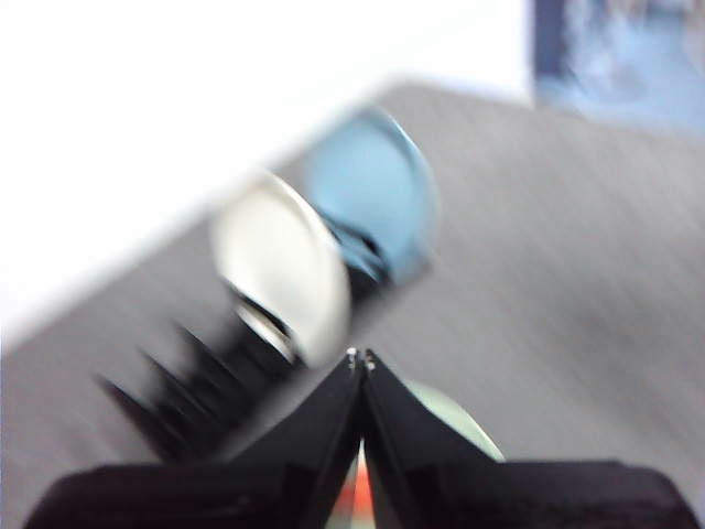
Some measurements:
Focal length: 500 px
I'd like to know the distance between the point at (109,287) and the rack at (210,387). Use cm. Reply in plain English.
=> A string stretched from the point at (109,287) to the rack at (210,387) would measure 31 centimetres.
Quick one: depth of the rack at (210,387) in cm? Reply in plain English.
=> In this image, the depth of the rack at (210,387) is roughly 57 centimetres.
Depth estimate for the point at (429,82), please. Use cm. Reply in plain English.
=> In camera coordinates, the point at (429,82) has a depth of 108 centimetres.
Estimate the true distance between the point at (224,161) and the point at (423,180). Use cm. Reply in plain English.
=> Straight-line distance, the point at (224,161) to the point at (423,180): 44 centimetres.
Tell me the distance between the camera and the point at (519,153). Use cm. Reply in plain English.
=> The estimated depth of the point at (519,153) from the camera is 84 centimetres.
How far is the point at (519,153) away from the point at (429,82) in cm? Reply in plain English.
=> The point at (519,153) and the point at (429,82) sit about 34 centimetres from each other.
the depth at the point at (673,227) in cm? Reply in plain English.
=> The point at (673,227) sits 66 centimetres from the camera.
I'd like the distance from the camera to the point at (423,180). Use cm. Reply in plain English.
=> From where the picture was taken, the point at (423,180) is about 59 centimetres away.
